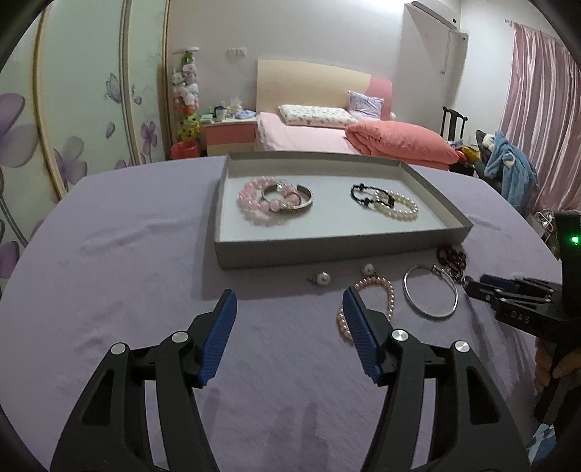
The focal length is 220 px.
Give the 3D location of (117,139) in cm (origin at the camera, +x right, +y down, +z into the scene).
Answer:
(-100.5, -56.1, 92.3)

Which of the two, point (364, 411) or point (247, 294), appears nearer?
point (364, 411)

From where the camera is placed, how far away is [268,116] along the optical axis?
1.824 m

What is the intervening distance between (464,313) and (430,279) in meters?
0.057

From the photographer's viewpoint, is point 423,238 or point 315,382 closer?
point 315,382

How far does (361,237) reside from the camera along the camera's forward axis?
0.642 feet

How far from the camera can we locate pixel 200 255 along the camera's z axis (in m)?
0.204

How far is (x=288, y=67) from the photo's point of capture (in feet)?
5.403

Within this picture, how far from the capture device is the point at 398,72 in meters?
1.806

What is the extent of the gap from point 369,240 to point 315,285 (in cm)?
6.5

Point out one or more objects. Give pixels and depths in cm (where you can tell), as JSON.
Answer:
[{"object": "silver cuff", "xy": [305, 204], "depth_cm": 26.3}, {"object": "grey tray", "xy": [327, 251], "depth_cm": 19.9}, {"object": "pink pearl bracelet", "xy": [382, 284]}, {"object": "pink bead bracelet", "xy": [254, 203]}]

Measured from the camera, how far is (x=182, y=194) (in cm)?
28.4

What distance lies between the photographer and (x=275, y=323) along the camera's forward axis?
0.526 feet

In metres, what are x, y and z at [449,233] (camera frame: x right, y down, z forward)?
(0.195, -0.003, 0.225)

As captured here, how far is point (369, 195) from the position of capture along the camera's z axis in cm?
31.8

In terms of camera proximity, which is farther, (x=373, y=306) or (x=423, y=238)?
(x=423, y=238)

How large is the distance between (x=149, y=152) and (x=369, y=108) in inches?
81.22

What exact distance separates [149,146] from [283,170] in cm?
160.8
